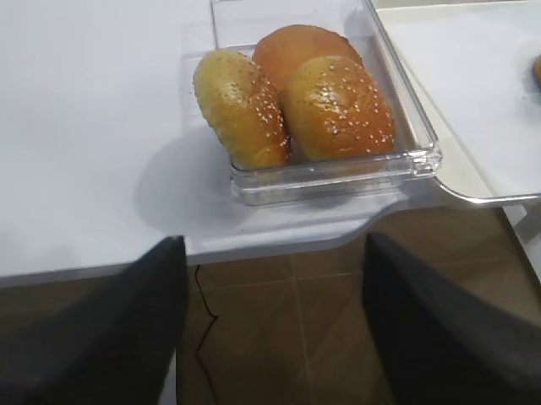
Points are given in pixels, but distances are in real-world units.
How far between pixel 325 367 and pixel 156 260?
3.317 ft

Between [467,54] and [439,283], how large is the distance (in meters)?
0.36

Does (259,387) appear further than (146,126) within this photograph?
Yes

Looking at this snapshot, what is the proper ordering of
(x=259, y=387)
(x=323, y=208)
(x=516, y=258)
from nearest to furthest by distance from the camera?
(x=323, y=208), (x=259, y=387), (x=516, y=258)

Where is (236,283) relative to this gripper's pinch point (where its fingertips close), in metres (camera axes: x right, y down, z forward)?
(-0.095, 0.240, 0.989)

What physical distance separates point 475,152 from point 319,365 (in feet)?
2.71

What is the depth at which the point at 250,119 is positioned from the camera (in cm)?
23.2

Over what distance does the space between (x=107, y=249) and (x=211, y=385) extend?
0.83 meters

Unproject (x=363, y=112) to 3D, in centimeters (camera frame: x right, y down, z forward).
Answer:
(5.5, -4.2, 24.7)

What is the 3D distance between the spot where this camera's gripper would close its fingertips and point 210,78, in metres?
0.14

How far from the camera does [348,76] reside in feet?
0.81

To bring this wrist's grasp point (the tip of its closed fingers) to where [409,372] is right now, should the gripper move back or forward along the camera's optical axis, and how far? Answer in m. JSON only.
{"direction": "back", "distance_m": 0.034}

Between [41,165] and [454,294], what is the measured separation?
304mm

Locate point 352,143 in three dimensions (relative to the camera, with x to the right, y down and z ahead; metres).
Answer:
(0.048, -0.024, 0.247)

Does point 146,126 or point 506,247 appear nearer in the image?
point 146,126

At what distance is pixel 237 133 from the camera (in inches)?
9.19

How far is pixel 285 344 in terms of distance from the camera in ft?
3.37

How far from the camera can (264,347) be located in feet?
3.35

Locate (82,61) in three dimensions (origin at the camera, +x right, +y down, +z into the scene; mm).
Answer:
(-167, -108, 368)

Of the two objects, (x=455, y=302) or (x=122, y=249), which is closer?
(x=455, y=302)

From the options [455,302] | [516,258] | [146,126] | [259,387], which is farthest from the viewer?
[516,258]

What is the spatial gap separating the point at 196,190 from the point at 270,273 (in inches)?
33.90

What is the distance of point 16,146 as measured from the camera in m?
0.32

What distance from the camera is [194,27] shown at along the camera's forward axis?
0.40m

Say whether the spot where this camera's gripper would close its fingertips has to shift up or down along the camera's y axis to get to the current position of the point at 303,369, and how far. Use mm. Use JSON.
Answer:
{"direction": "down", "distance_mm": 420}

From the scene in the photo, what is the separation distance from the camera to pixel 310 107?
240mm

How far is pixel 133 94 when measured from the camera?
1.141 ft
